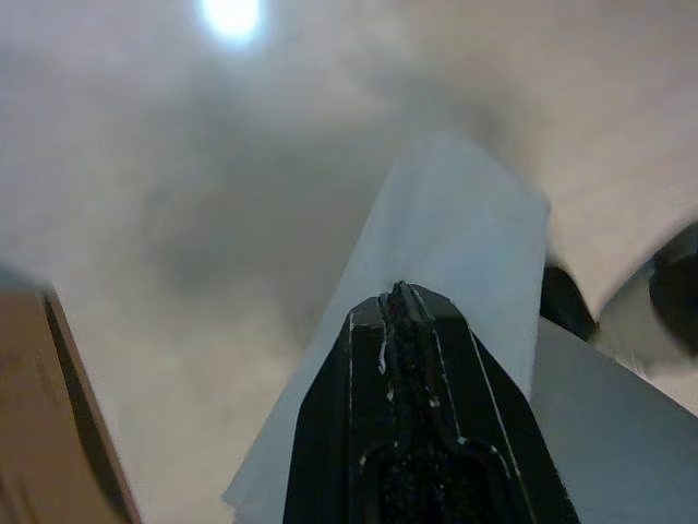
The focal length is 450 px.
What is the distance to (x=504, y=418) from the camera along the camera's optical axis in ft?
0.209

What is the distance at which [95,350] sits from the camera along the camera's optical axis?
0.640 metres

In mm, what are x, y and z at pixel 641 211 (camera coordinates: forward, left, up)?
(593, -387, 67)

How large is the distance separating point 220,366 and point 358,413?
2.000ft

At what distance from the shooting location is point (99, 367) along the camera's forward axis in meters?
0.639

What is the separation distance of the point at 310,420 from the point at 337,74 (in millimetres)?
605

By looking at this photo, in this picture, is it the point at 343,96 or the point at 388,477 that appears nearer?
the point at 388,477

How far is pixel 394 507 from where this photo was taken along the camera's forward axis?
5.8cm

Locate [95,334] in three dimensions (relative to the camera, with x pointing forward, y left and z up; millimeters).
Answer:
(640, 370, -106)

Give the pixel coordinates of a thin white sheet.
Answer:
(458, 239)

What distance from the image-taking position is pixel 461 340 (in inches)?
2.96

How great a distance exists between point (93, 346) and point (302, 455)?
691mm

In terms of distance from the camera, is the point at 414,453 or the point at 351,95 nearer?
the point at 414,453

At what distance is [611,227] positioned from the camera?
59.5 cm

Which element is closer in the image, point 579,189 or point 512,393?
point 512,393

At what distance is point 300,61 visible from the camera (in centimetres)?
60.7

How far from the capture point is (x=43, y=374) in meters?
0.596
